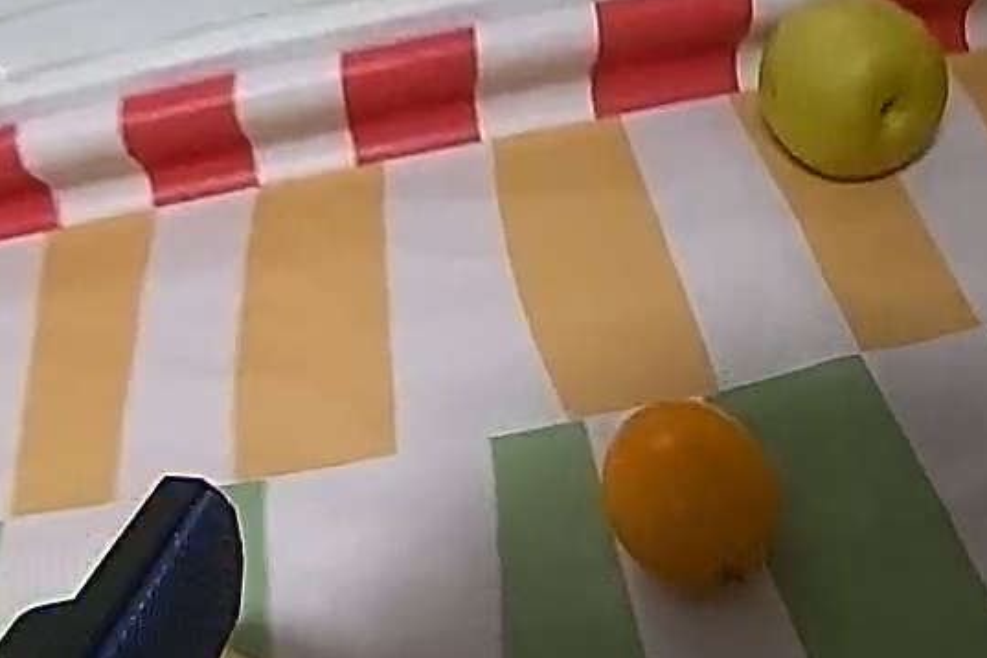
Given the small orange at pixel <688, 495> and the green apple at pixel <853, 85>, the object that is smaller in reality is the small orange.
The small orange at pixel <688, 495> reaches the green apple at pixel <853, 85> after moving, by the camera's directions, 4.5 cm right, 8.1 cm up and 8.0 cm forward.
